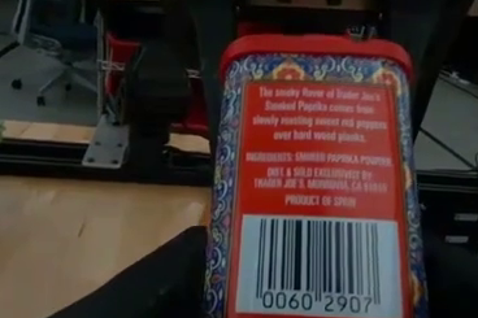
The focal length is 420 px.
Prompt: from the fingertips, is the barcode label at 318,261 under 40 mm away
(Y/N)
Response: Y.

